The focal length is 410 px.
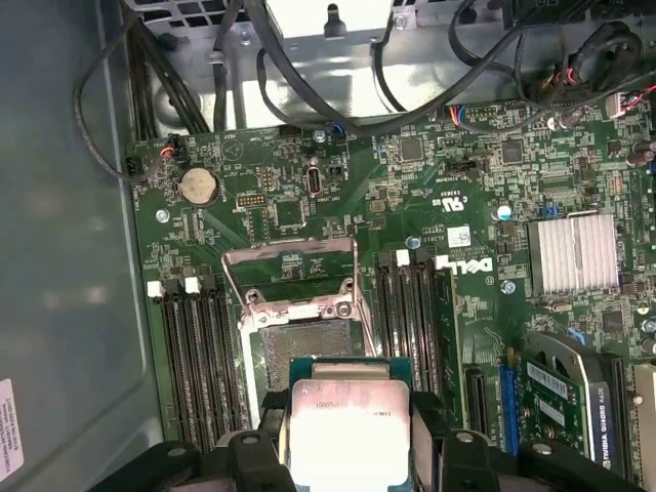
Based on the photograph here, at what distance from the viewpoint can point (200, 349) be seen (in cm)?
23.7

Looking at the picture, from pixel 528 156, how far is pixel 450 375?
0.135 metres

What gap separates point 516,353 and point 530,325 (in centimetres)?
2.4

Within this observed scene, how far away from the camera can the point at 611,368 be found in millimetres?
229

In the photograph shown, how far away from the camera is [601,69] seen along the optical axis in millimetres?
237

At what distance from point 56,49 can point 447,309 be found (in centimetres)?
22.5

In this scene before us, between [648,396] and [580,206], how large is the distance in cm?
11.8

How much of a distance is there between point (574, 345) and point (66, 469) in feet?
0.731

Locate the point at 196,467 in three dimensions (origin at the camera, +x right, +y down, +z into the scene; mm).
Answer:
(-32, 53, 98)

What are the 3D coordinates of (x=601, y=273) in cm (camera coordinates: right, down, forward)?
(15.7, 1.3, 23.0)

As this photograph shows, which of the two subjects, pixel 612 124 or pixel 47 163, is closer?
pixel 47 163

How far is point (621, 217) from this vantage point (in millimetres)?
240

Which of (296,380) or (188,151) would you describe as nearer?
(296,380)

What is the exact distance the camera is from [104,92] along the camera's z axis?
220mm

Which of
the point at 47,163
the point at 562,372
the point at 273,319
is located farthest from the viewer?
the point at 273,319

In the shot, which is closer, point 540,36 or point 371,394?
point 371,394

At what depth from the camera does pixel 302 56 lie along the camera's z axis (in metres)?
0.246

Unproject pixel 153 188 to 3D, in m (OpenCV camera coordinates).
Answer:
(-0.102, -0.037, 0.235)

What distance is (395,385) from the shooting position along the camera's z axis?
0.137m

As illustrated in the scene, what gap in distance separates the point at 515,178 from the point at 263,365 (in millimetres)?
184

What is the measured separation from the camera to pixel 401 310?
0.780 feet

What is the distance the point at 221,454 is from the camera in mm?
104

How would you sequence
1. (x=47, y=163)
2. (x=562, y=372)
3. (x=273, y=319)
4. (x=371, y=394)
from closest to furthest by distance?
1. (x=371, y=394)
2. (x=47, y=163)
3. (x=562, y=372)
4. (x=273, y=319)
